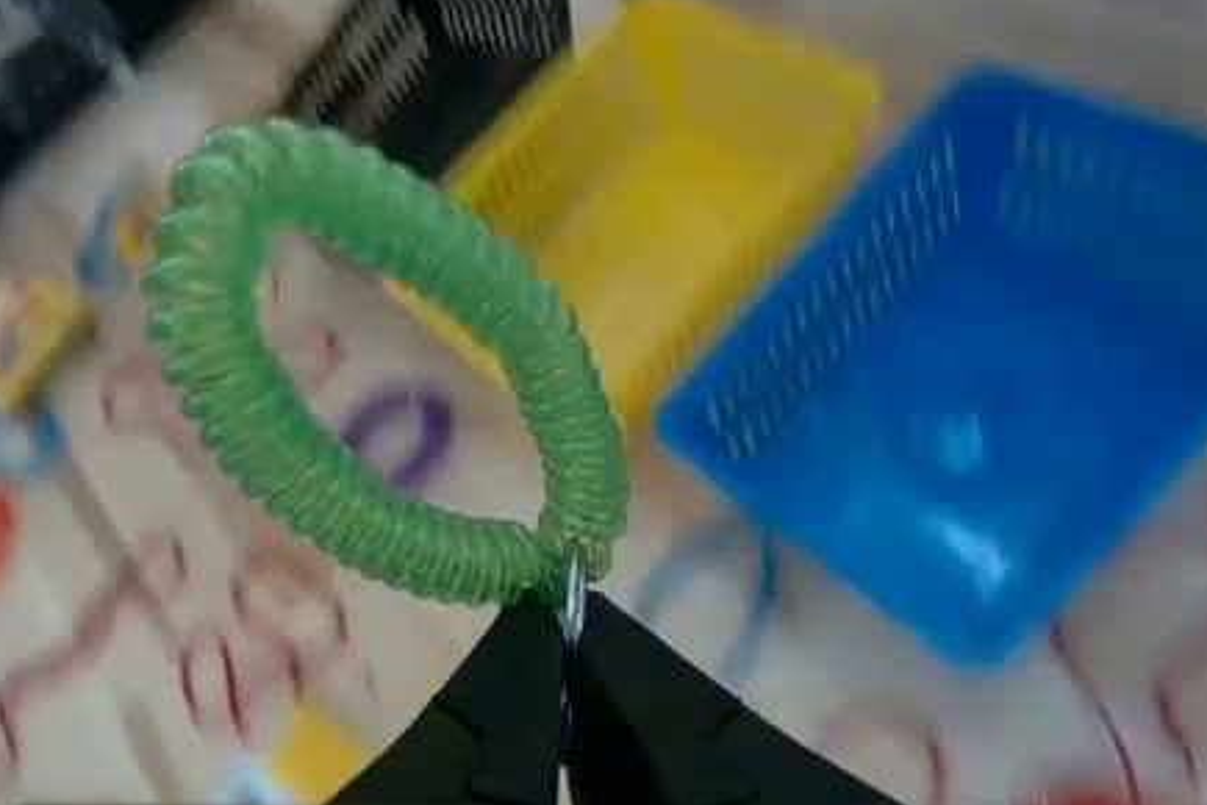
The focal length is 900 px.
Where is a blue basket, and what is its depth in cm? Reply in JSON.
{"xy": [1072, 270], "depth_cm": 29.0}
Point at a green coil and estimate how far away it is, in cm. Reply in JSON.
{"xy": [278, 176], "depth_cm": 9.6}
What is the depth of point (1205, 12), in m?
0.309
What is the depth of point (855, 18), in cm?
36.8
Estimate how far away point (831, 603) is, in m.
0.288
